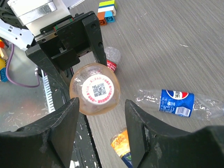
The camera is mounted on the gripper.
(1) What depth does the camera see the white cap at column 100, row 90 at? A rough figure will do.
Solution: Looking through the camera, the white cap at column 100, row 90 is about 141 mm away.
(2) How much is the distance from the point at column 55, row 72 to the white cap at column 100, row 90? A rough figure will do.
Solution: The Euclidean distance from the point at column 55, row 72 to the white cap at column 100, row 90 measures 117 mm.
(3) Give me the range from the camera to the point at column 197, row 106. A rough figure will do.
Solution: From the viewpoint of this photo, the point at column 197, row 106 is 369 mm away.
